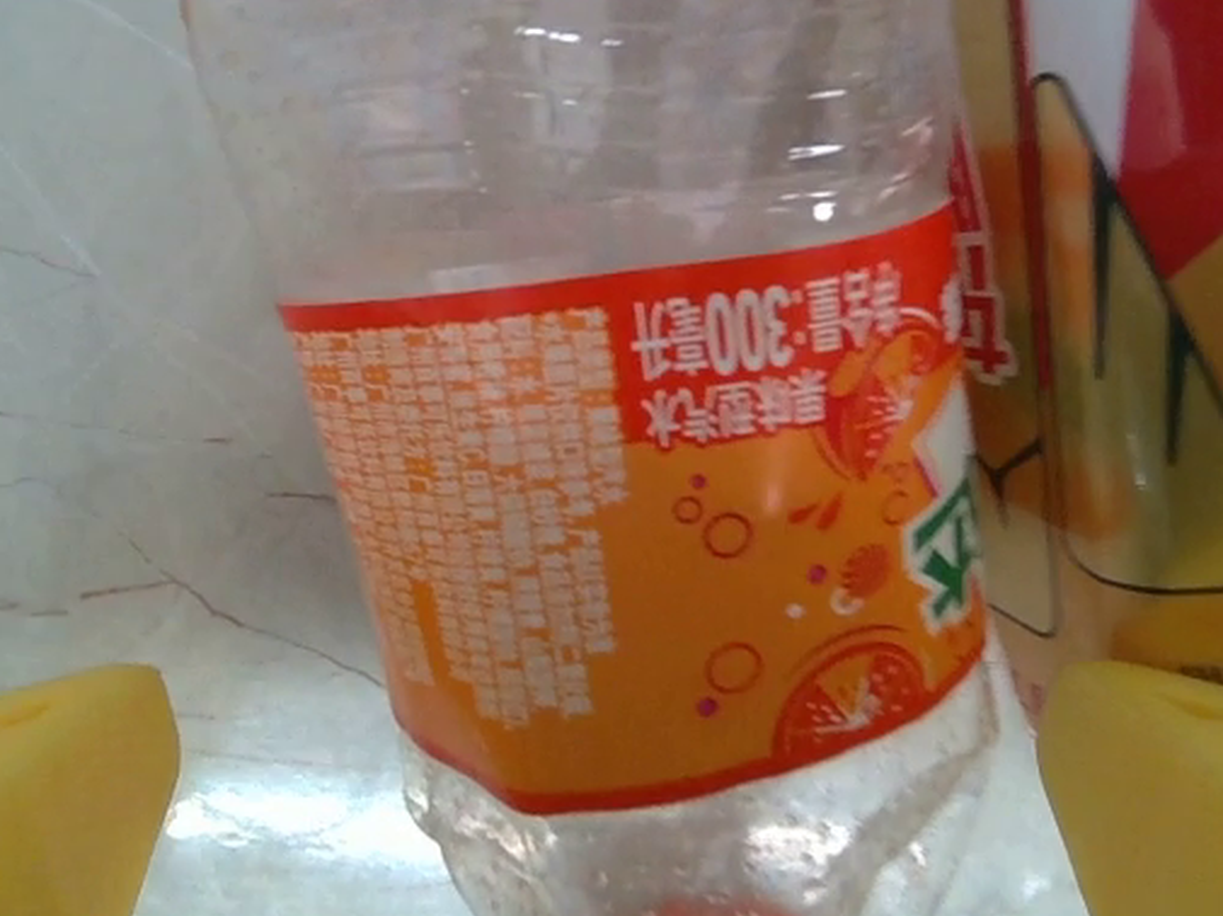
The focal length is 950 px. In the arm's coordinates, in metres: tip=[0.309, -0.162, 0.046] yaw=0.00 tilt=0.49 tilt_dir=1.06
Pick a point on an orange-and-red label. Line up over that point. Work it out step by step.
Orange-and-red label: at (638, 497)
Spot straight below the gripper: (607, 714)
Gap right in the image ≈ -0.004 m
Gap up in the image ≈ 0.026 m
Image right, in the arm's axes = (cos(yaw), sin(yaw)) = (cos(0.00), sin(0.00)) = (1.000, 0.000)
Image up, in the arm's axes = (-sin(yaw), cos(yaw)) = (0.000, 1.000)
Move = gap right * image right + gap up * image up = -0.004 * (1.000, 0.000) + 0.026 * (0.000, 1.000) = (-0.004, 0.026) m
New position = tip + move = (0.309, -0.162) + (-0.004, 0.026) = (0.305, -0.136) m
Length of the move = sqrt((-0.004)^2 + 0.026^2) = 0.026 m
Already lined up (within 0.02 m)? 0.026 >= 0.02, so no
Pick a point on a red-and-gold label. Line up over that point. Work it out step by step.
Red-and-gold label: at (1195, 255)
Spot straight below the gripper: (607, 714)
Gap right in the image ≈ 0.039 m
Gap up in the image ≈ 0.043 m
Image right, in the arm's axes = (cos(yaw), sin(yaw)) = (cos(0.00), sin(0.00)) = (1.000, 0.000)
Image up, in the arm's axes = (-sin(yaw), cos(yaw)) = (0.000, 1.000)
Move = gap right * image right + gap up * image up = 0.039 * (1.000, 0.000) + 0.043 * (0.000, 1.000) = (0.039, 0.043) m
New position = tip + move = (0.309, -0.162) + (0.039, 0.043) = (0.348, -0.119) m
Length of the move = sqrt(0.039^2 + 0.043^2) = 0.058 m
Already lined up (within 0.02 m)? 0.058 >= 0.02, so no
